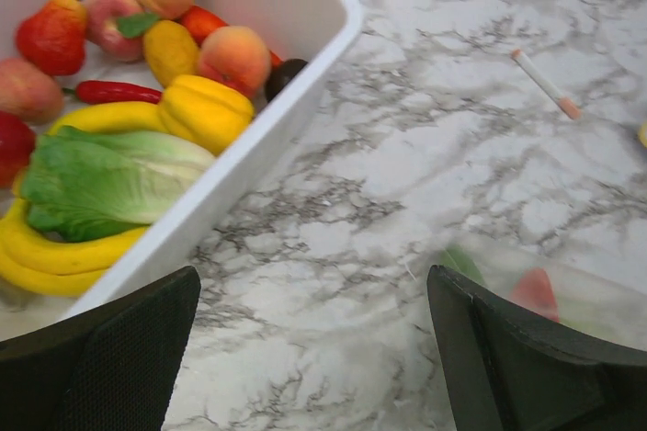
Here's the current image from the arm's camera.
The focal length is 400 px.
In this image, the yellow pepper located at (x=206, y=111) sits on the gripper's left.
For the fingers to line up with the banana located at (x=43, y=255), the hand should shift 9.2 inches left.
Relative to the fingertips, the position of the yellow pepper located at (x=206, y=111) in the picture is higher.
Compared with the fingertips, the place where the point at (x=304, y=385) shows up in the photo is lower.
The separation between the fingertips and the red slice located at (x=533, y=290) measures 14.8 inches.
